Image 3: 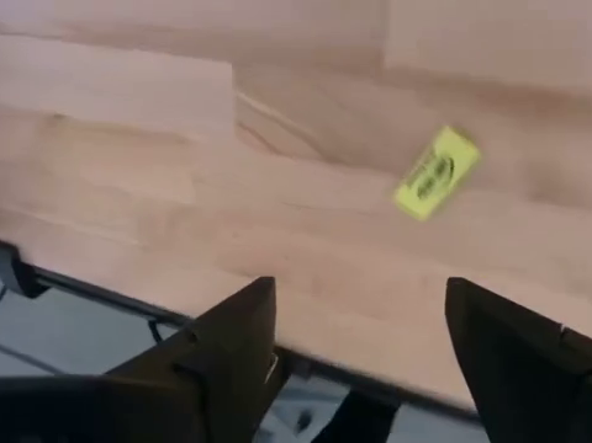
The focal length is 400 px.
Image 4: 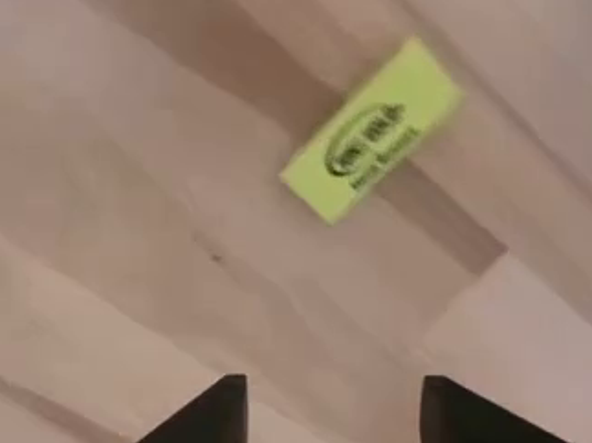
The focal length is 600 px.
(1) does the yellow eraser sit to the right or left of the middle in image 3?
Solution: right
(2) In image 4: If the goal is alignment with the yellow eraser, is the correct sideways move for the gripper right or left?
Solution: right
